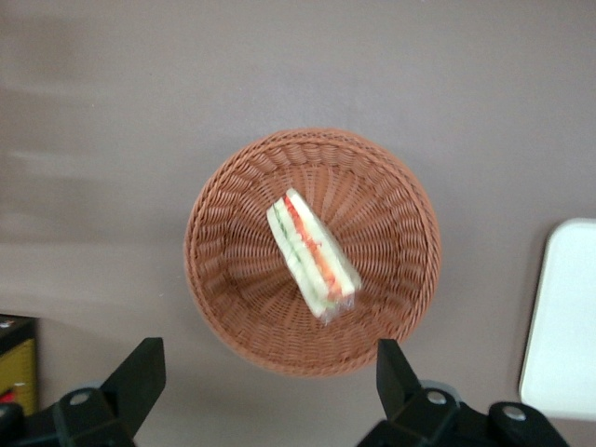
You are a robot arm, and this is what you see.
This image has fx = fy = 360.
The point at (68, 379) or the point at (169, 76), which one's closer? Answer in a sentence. That would be the point at (169, 76).
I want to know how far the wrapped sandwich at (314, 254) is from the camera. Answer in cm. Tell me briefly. 36.7 centimeters.
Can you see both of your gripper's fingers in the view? Yes, two black gripper fingers are visible at the bottom edge.
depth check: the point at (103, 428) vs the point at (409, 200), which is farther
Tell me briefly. Looks like the point at (409, 200).
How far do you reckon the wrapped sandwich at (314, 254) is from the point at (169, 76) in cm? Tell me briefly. About 28.1 centimeters.
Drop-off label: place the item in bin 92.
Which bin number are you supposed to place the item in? The item should go in bin 92.
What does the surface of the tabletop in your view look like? It looks smooth and plain, with soft shadows and light reflections on it.
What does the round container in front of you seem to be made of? Woven wicker or rattan
